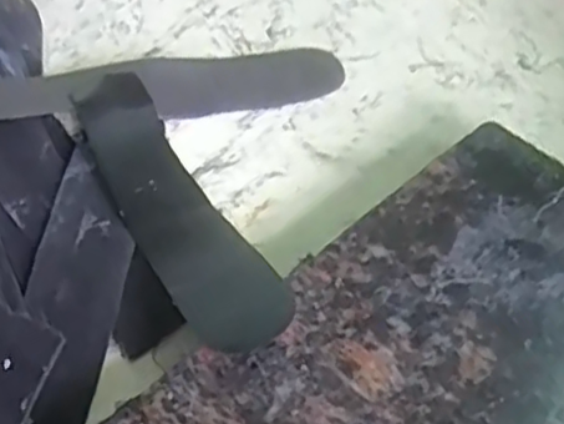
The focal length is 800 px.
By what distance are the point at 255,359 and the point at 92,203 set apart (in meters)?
0.11

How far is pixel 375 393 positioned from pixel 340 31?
214mm

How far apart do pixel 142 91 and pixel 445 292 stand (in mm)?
175

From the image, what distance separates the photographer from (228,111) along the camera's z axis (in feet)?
1.24

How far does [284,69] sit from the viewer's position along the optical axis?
15.59 inches

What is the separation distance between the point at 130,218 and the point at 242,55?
0.12 meters

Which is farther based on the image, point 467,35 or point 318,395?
point 467,35

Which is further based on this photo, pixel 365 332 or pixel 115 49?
pixel 115 49

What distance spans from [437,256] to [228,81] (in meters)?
0.15

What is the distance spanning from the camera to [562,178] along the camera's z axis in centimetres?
31.3

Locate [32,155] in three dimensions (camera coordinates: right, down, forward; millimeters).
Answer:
(-108, -25, 348)

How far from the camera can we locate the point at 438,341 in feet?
0.89

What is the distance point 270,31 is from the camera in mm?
413

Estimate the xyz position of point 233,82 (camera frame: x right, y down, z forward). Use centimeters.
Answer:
(-2.4, -6.3, 39.0)

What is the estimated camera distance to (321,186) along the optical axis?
34.8 cm

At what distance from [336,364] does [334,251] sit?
46mm

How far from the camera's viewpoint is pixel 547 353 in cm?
26.7

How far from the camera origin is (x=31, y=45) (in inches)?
15.74

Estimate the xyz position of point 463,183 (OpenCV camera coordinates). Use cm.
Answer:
(7.1, -1.1, 31.3)

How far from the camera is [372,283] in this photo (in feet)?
0.94

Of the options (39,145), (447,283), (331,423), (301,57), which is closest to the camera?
(331,423)

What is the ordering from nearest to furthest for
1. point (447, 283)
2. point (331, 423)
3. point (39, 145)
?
point (331, 423) < point (447, 283) < point (39, 145)
